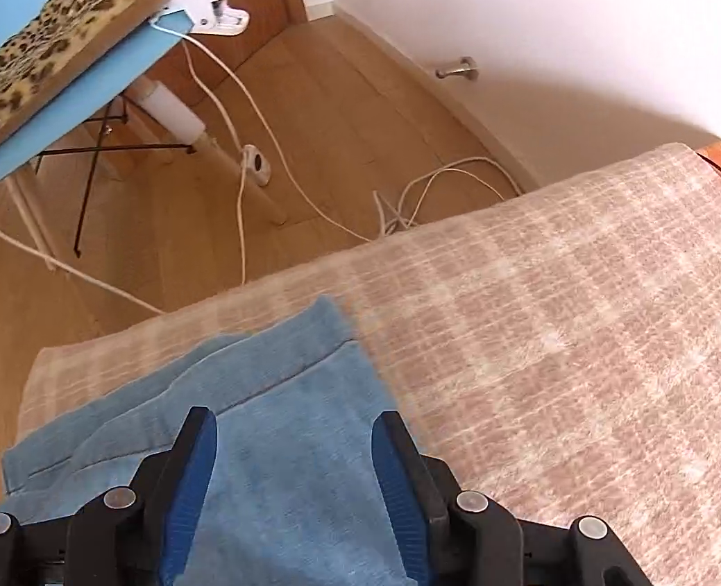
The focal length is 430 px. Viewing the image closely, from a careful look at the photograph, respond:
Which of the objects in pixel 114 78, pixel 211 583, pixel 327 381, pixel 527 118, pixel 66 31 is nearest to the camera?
pixel 211 583

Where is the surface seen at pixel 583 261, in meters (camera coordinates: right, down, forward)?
(0.127, -0.018, 0.218)

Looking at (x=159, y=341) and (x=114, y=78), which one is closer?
(x=159, y=341)

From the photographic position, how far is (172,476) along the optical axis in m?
0.078

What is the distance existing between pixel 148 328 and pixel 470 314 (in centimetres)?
18.8

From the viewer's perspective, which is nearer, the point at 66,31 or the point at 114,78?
the point at 66,31

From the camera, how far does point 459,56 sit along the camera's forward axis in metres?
0.725

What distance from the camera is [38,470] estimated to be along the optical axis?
17.4cm

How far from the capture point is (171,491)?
2.89 inches

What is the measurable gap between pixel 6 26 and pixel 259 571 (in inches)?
30.72

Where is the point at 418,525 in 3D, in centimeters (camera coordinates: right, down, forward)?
(1.3, 4.5, 7.5)

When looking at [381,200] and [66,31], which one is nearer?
[66,31]

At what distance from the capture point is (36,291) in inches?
29.50

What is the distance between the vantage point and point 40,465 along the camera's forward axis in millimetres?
176

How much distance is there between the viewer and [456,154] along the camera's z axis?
0.825 metres

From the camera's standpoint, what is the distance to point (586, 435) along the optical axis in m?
0.163

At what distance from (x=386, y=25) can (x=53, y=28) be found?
0.822m

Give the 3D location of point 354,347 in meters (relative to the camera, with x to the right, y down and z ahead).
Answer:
(-0.002, 0.026, 0.201)

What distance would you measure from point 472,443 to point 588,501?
61 millimetres

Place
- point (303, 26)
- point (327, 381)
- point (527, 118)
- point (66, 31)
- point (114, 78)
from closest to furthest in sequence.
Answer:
point (327, 381), point (66, 31), point (114, 78), point (527, 118), point (303, 26)

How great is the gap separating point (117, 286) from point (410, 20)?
85.7 centimetres

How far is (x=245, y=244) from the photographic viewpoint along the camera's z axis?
0.747 m

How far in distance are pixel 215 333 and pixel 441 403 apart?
0.419 feet
